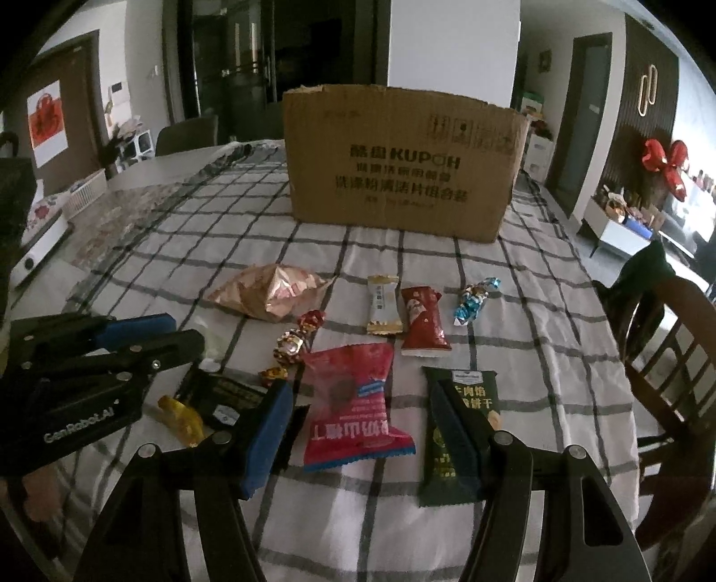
Q: At what distance from the camera does the red packet at <423, 323> appear?
A: Somewhere near 18.3 cm.
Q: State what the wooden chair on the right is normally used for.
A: It is normally used for sitting on.
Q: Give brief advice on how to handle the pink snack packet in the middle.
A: Grip gently to avoid crushing it.
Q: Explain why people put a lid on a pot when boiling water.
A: A lid traps heat so the water boils faster.
Q: Tell me the distance from the viewpoint to point <233, 96>.
A: That's 123.8 cm.
Q: Tell me: the cardboard box at <402, 165> or the crumpled rose-gold bag at <268, 295>, which is nearer the camera?
A: The crumpled rose-gold bag is in front.
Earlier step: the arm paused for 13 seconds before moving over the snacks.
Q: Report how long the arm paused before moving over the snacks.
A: The arm paused for 13 seconds.
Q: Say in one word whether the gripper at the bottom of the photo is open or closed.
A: Open
